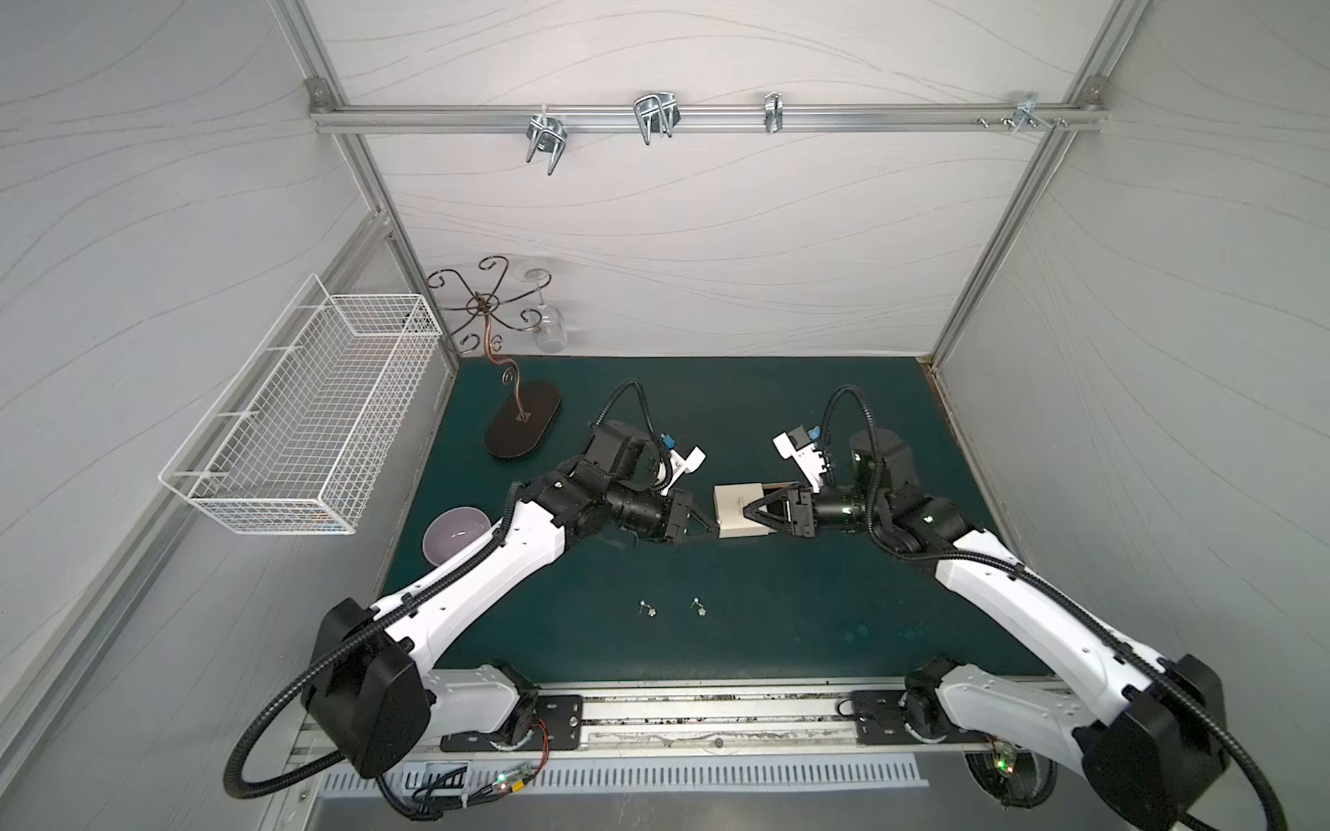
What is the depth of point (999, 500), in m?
1.05
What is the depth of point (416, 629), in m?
0.42
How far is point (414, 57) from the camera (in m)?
0.78
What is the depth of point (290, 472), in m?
0.66
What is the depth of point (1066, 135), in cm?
85.6
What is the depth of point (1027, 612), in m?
0.47
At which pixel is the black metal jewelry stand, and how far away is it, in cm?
(510, 436), 107.3 cm
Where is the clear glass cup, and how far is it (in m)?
(549, 334), 1.017 m
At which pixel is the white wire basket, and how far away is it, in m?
(296, 443), 0.692 m
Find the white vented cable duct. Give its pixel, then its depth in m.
(580, 775), 0.710 m
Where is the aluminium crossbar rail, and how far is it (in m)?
(323, 118), 0.783 m
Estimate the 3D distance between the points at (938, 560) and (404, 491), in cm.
98.1
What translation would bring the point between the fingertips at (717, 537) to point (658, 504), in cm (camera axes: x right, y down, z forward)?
-8.2, -5.6, -5.0
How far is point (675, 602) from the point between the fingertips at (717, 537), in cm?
21.9
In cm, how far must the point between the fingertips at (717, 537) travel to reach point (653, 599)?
22.9
